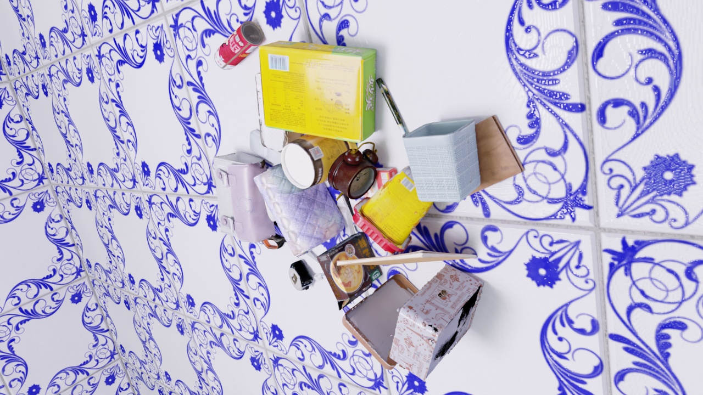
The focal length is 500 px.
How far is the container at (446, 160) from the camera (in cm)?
79.0
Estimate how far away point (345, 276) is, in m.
1.026
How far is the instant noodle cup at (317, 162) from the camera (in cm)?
99.5
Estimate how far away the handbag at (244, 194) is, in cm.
122.7
